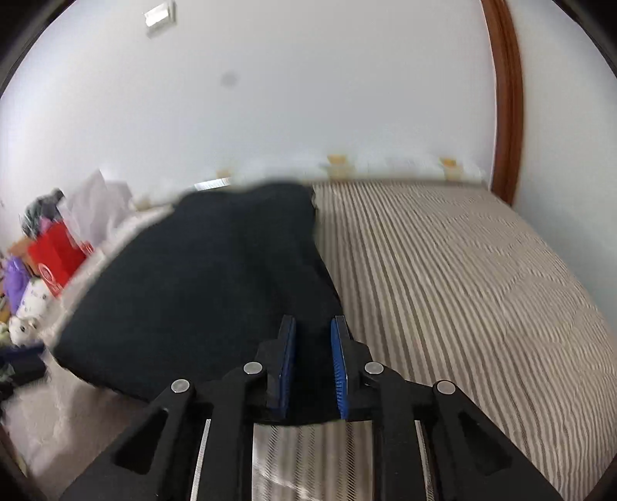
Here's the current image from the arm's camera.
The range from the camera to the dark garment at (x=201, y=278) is 17.8 cm.
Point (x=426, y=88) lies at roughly 35.7 cm from the camera.
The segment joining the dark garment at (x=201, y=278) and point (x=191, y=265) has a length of 2.4 cm.
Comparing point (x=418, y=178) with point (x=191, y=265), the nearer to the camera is point (x=191, y=265).
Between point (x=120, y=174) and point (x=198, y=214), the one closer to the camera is point (x=198, y=214).
